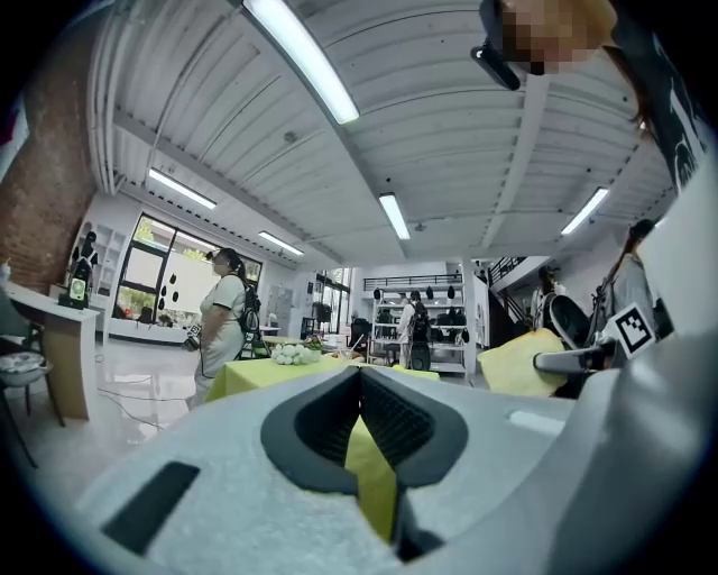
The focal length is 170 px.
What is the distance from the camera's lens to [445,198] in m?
2.343

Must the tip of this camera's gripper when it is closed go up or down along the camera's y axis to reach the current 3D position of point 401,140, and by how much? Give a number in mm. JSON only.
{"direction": "up", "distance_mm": 1658}

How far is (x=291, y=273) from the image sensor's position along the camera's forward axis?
210.86 inches

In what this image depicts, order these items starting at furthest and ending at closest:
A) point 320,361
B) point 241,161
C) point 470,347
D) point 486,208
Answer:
point 470,347
point 486,208
point 241,161
point 320,361

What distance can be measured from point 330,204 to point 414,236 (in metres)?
1.929

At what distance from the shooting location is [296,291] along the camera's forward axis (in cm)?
533.8

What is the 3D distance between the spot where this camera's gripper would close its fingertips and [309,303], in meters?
5.618

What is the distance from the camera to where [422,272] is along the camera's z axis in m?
5.431

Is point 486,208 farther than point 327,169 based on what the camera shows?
Yes

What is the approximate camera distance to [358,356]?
11.175ft

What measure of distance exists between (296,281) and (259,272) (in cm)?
121.3

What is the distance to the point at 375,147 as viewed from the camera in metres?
1.666

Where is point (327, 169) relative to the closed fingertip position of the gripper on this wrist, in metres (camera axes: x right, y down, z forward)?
(-0.449, -1.607, 1.907)

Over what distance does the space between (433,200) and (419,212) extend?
38.5 cm

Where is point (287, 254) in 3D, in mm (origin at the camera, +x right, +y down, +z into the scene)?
(-2162, -888, 4833)

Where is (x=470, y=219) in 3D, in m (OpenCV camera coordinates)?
(2.079, -1.208, 2.742)

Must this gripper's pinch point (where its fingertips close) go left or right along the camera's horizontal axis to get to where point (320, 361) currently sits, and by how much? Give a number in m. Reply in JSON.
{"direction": "left", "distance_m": 0.226}

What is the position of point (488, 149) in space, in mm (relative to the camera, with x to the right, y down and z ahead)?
(1515, -1578, 1389)

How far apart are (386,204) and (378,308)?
96.35 inches

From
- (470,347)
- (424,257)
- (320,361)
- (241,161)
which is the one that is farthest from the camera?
(424,257)

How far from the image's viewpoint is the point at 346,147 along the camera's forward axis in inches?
58.20

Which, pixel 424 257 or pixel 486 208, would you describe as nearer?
pixel 486 208

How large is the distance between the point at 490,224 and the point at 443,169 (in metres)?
1.713

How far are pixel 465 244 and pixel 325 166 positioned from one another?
3.476m

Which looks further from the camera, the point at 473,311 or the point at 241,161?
the point at 473,311

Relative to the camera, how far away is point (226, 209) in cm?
280.3

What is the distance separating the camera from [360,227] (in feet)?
11.215
